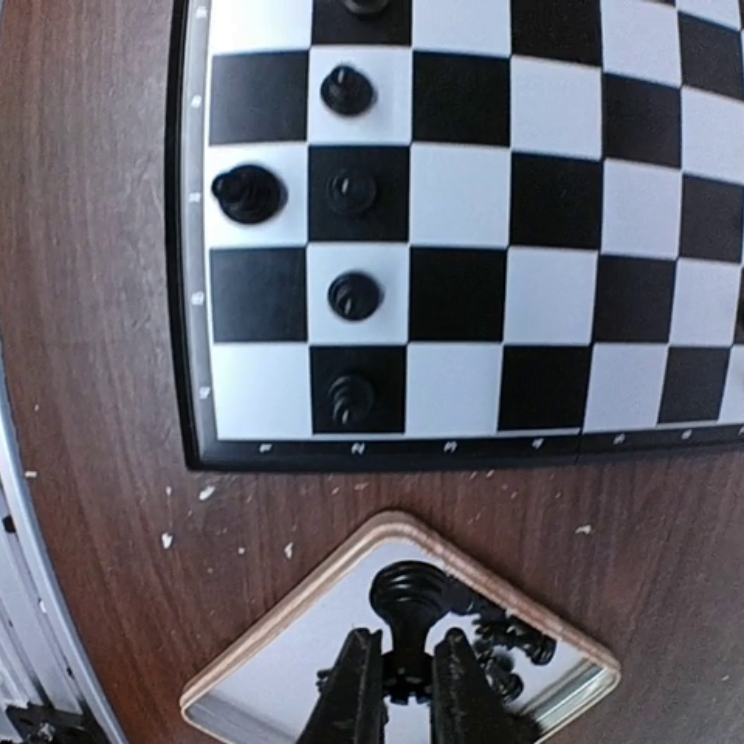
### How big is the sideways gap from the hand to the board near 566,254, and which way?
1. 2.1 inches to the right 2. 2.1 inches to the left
1.

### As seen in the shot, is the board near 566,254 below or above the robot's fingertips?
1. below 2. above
2.

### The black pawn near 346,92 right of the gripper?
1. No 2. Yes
1.

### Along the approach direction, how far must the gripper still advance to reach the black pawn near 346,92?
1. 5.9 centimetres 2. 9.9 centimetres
2.

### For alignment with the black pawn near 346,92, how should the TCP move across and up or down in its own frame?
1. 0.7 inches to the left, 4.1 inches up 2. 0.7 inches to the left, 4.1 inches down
1.

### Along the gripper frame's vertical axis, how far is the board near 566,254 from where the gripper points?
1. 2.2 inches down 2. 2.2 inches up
2.

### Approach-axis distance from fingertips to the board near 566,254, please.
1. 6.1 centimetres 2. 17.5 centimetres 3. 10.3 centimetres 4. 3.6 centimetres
3.

